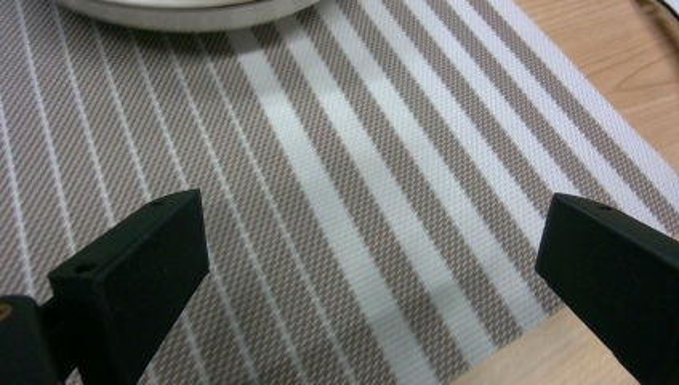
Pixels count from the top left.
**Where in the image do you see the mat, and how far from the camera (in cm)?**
column 361, row 185, 13.2 centimetres

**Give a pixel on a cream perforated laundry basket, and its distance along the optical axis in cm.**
This image doesn't seem to have a cream perforated laundry basket in it.

